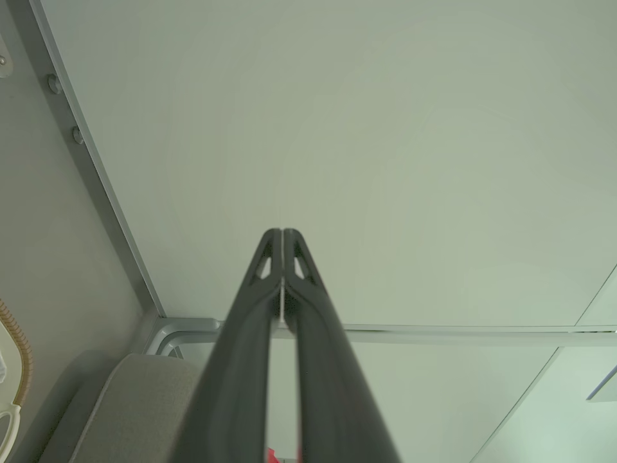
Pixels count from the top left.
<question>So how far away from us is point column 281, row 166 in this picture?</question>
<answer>61.1 centimetres</answer>
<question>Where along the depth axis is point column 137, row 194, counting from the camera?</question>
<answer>64.6 centimetres</answer>
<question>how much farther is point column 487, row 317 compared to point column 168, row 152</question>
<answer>27.6 centimetres</answer>
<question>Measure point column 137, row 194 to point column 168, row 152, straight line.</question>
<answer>13.6 centimetres</answer>
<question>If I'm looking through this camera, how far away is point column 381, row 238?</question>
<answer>71.6 centimetres</answer>
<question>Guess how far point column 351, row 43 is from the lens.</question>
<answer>48.0 centimetres</answer>
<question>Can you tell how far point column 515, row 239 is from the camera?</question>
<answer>69.7 centimetres</answer>
